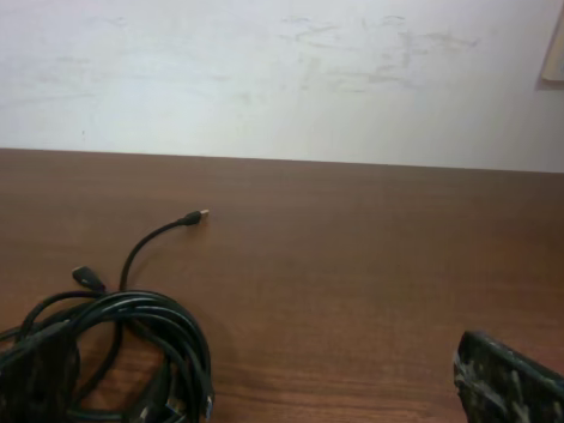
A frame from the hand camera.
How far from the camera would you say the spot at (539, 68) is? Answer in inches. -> 21.3
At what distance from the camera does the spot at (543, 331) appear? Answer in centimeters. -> 33.0
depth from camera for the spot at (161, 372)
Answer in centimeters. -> 26.8
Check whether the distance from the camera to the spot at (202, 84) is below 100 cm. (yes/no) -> Yes
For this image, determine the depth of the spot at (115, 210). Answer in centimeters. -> 47.9
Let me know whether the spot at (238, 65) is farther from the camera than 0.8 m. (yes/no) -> No
